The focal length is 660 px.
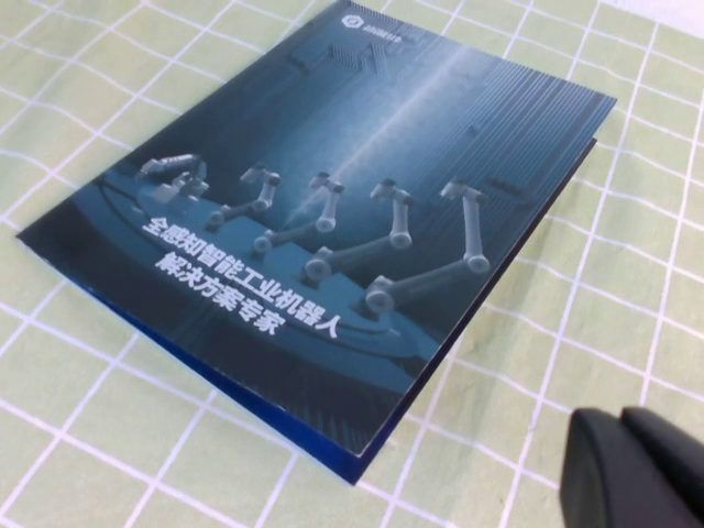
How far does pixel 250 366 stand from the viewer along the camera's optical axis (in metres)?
0.305

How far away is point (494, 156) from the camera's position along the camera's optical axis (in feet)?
1.340

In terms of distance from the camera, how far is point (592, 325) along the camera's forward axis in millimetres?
361

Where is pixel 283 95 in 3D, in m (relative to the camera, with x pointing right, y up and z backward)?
(-0.040, 0.119, -0.423)

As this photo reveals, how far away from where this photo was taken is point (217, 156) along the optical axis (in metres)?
0.385

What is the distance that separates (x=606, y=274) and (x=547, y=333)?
0.200 feet

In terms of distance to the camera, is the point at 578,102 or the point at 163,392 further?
the point at 578,102

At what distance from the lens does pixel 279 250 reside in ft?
1.143

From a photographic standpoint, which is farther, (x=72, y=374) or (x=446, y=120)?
(x=446, y=120)

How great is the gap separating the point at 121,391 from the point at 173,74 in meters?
0.223

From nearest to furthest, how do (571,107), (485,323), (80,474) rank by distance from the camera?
(80,474) < (485,323) < (571,107)

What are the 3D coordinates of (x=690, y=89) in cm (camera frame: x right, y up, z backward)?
(25.7, 14.4, -49.7)

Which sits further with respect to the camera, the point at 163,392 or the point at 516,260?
the point at 516,260

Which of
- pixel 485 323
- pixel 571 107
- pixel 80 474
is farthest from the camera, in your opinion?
pixel 571 107

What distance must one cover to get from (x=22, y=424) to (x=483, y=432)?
0.683 feet

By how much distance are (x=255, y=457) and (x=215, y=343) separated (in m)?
0.056

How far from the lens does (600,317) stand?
1.198 ft

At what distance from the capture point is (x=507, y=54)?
0.494m

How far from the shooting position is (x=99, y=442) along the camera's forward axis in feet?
0.951

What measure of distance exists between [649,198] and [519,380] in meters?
0.172

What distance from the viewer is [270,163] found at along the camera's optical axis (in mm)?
386

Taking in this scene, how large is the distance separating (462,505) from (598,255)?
0.178 m

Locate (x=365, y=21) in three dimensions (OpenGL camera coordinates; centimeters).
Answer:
(1.4, 18.8, -48.1)
